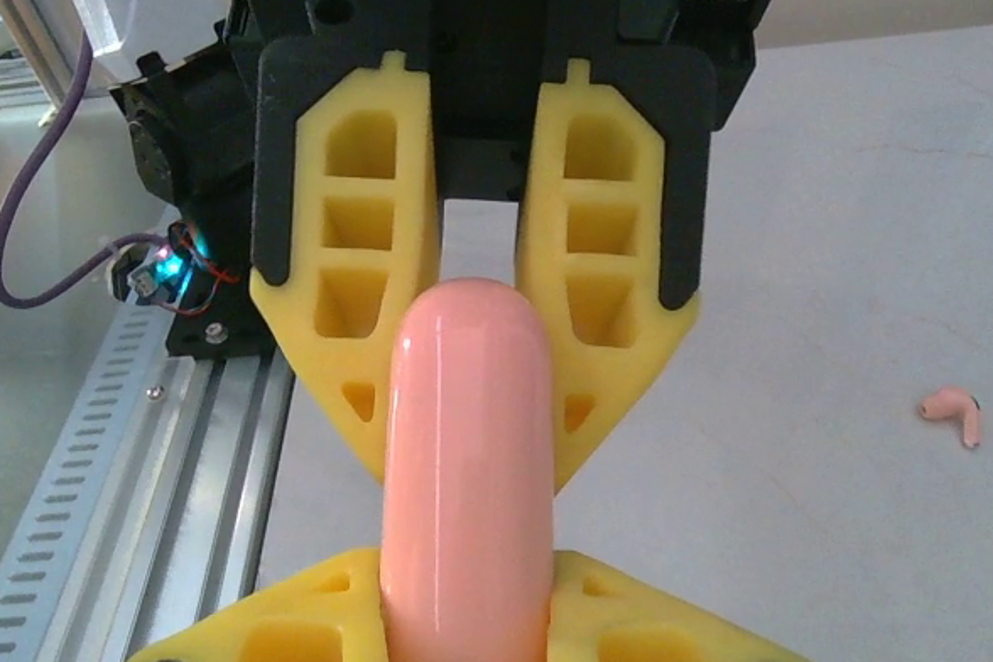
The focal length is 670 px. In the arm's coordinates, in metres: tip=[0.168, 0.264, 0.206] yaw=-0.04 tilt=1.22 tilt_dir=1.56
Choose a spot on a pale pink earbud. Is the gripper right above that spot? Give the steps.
Pale pink earbud: pixel (949, 402)
Spot straight below the gripper: (470, 590)
Offset right in the image: about 0.221 m
Offset up in the image: about 0.164 m
Image right, in the arm's axes = (cos(yaw), sin(yaw)) = (cos(-0.04), sin(-0.04)) = (0.999, -0.040)
Image up, in the arm's axes = (-sin(yaw), cos(yaw)) = (0.040, 0.999)
Move = offset right * image right + offset up * image up = 0.221 * (0.999, -0.040) + 0.164 * (0.040, 0.999) = (0.227, 0.155) m
New position = tip + move = (0.168, 0.264) + (0.227, 0.155) = (0.395, 0.419) m
Length of the move = sqrt(0.227^2 + 0.155^2) = 0.275 m
Lined up (within 0.02 m)? 0.275 >= 0.02, so no
